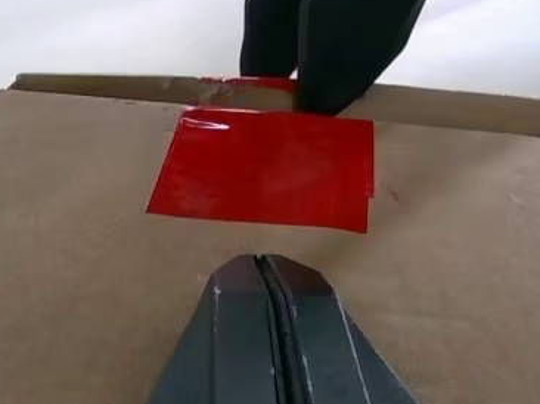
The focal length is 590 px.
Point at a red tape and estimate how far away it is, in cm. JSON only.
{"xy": [239, 164], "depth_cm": 12.6}
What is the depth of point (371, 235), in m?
0.11
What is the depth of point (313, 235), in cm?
11.4
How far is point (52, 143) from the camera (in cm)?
13.4
